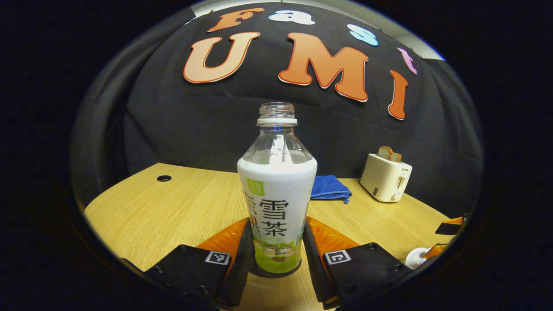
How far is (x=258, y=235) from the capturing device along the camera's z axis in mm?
102

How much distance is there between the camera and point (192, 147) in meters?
0.45

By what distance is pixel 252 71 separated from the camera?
37.6 centimetres

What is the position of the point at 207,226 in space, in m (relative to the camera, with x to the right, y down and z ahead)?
(-0.134, 0.151, 0.214)

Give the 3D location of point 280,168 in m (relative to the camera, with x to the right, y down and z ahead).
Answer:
(0.002, 0.007, 0.077)

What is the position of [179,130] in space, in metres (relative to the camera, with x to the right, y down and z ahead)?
(-0.366, -0.117, 0.418)

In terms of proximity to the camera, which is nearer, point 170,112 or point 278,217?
point 278,217

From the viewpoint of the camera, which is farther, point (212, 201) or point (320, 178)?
point (320, 178)

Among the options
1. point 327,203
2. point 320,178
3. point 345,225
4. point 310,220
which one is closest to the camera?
point 310,220

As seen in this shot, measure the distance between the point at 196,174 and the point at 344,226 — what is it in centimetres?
48.7

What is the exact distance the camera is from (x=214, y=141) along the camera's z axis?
1.465ft

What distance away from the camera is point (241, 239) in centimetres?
9.2

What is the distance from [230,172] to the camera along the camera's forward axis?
1.605 feet

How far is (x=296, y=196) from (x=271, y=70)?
0.47 meters

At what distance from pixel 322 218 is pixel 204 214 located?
26.4 centimetres

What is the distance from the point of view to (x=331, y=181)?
0.46 meters

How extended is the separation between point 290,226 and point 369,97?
59.8 cm

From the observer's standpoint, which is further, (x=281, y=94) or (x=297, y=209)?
(x=281, y=94)

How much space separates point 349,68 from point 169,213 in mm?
755

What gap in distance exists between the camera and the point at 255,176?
0.261 feet

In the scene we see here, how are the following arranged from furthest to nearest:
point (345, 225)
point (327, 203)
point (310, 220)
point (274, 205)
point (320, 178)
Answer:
point (320, 178) > point (327, 203) > point (345, 225) > point (310, 220) > point (274, 205)

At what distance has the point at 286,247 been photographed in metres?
0.10

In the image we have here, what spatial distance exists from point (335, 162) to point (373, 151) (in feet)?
0.68
